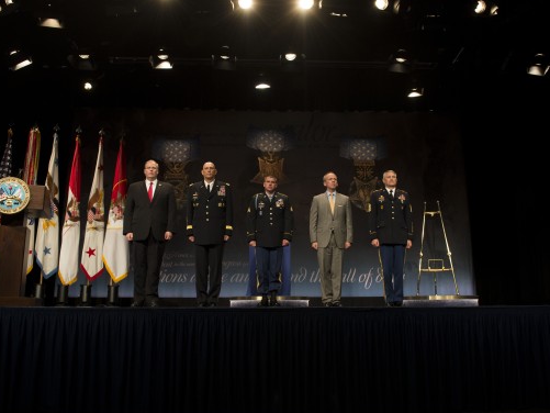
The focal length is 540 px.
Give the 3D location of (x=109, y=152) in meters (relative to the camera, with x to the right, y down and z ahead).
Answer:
(-2.62, -0.86, 8.61)

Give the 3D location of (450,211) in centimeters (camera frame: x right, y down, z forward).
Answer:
(281, 8, 856)

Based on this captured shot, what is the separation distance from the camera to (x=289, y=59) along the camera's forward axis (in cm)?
715

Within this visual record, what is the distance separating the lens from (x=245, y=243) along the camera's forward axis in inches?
332

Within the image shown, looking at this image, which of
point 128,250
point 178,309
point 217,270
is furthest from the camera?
point 128,250

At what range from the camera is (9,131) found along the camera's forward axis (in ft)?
22.9

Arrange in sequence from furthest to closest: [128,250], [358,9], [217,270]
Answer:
[128,250], [358,9], [217,270]

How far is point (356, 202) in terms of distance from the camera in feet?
27.9

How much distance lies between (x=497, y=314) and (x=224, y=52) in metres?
4.86

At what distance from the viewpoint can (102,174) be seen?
303 inches

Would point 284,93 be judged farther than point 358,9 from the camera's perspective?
Yes

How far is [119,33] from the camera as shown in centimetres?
697

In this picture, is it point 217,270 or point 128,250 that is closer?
point 217,270

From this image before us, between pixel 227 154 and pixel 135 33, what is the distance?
7.84ft

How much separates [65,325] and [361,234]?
5.42 m

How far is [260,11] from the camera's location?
6.49 metres

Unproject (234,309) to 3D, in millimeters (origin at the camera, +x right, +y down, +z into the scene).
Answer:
(-292, 740, 3908)

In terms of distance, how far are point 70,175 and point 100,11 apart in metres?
2.27

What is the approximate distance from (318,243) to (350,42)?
3.06m

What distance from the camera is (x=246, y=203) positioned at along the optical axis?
27.9 feet

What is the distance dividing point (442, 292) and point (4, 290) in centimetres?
622

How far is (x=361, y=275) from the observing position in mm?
8375

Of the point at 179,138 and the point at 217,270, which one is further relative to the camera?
the point at 179,138
